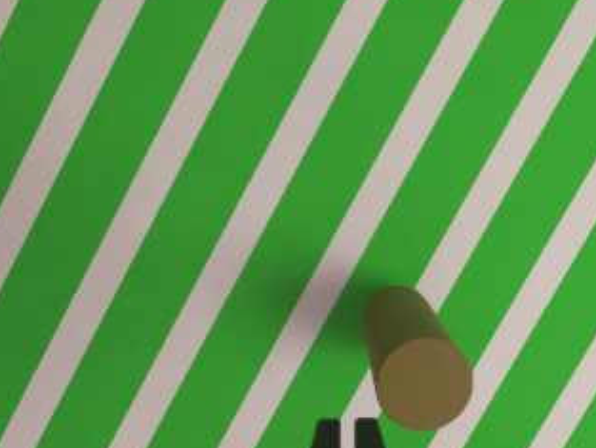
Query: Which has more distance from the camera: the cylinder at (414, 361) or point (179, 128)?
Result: point (179, 128)
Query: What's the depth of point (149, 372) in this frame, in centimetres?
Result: ~24.0 cm
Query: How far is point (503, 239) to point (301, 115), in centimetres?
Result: ~10.4 cm
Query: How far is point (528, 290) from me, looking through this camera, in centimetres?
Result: ~22.6 cm
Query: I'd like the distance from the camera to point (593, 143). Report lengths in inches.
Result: ~8.5 in
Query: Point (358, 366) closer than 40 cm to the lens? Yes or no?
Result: yes
